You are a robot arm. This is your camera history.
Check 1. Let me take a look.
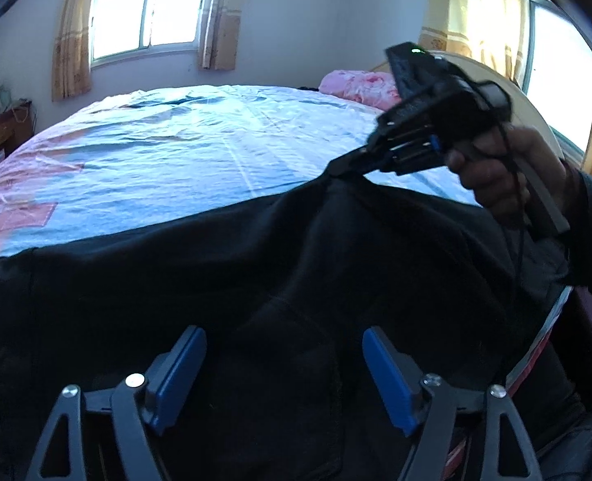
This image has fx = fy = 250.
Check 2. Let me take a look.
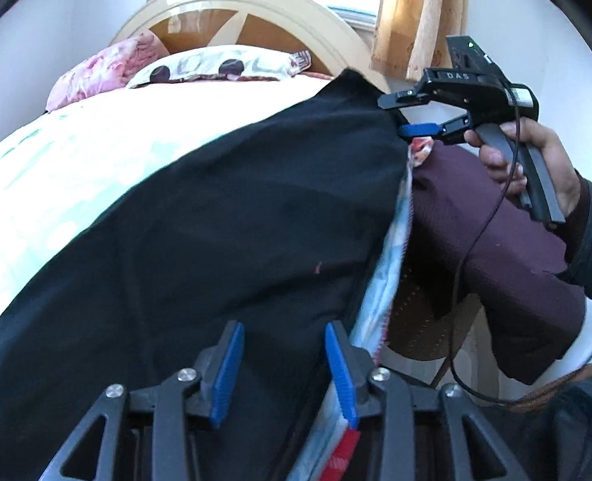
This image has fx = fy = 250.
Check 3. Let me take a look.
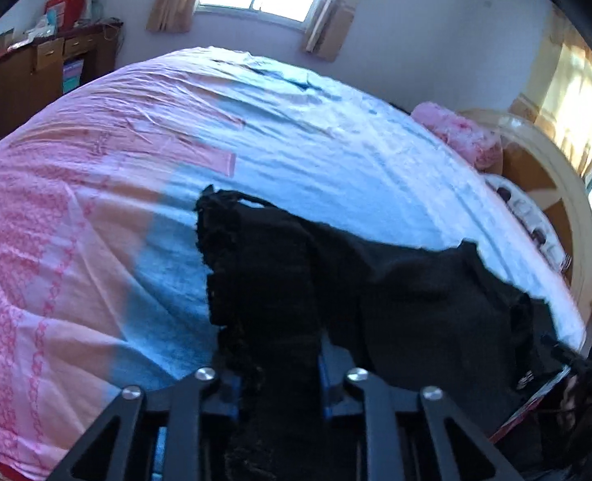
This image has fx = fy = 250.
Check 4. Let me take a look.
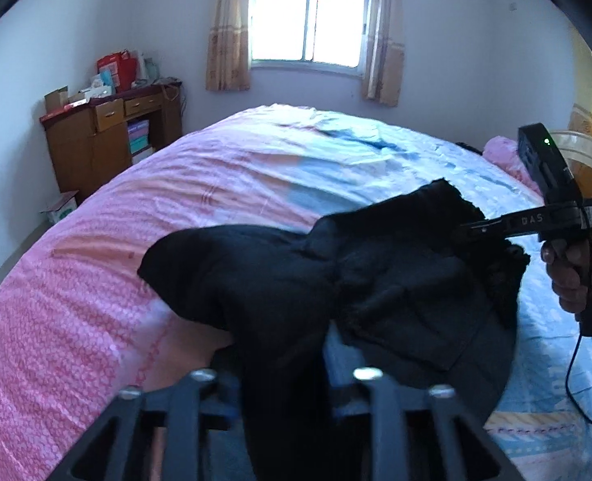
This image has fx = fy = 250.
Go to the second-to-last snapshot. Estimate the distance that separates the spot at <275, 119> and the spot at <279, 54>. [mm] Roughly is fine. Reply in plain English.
The actual distance between the spot at <275, 119> and the spot at <279, 54> is close to 1937 millimeters.
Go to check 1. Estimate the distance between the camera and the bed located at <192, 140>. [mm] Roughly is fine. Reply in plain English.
From where the picture was taken, the bed located at <192, 140> is about 334 millimeters away.
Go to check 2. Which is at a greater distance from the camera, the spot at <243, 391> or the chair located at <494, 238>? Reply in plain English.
Of the spot at <243, 391> and the chair located at <494, 238>, the one with the larger depth is the chair located at <494, 238>.
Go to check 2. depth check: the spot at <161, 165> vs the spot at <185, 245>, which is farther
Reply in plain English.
Given the spot at <161, 165> and the spot at <185, 245>, the farther one from the lens is the spot at <161, 165>.
